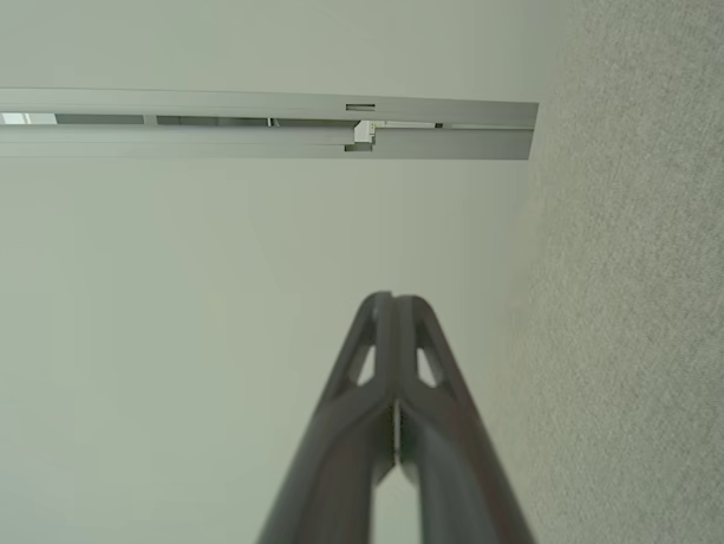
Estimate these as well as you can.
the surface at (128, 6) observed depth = 62 cm.
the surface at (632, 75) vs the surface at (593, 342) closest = The surface at (632, 75).
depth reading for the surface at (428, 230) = 75 cm.
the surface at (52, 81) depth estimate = 66 cm.
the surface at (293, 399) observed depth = 88 cm.
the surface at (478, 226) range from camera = 75 cm.
